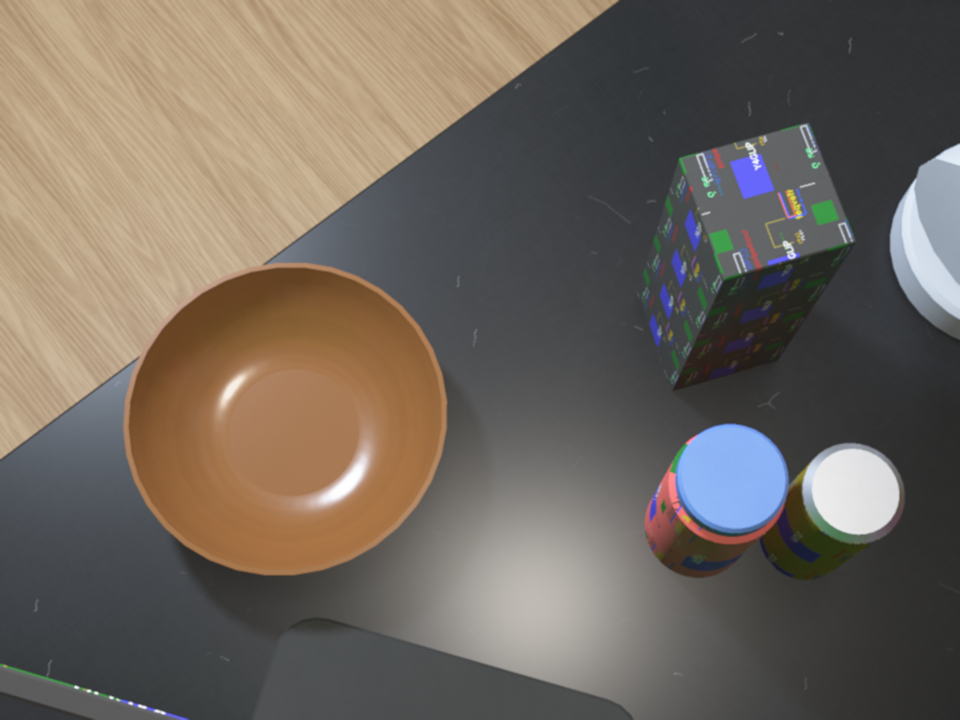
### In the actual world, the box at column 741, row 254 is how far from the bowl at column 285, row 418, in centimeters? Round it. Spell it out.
thirty-two centimetres

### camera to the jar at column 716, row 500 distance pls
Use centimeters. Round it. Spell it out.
seventy-seven centimetres

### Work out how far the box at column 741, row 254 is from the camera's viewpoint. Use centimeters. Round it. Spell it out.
seventy-four centimetres

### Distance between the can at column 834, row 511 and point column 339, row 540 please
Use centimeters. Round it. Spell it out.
twenty-nine centimetres

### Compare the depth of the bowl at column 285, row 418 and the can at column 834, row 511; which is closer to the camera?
the can

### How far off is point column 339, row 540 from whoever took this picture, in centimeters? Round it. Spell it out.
eighty-eight centimetres

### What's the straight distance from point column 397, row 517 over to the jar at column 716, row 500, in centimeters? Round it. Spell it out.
nineteen centimetres

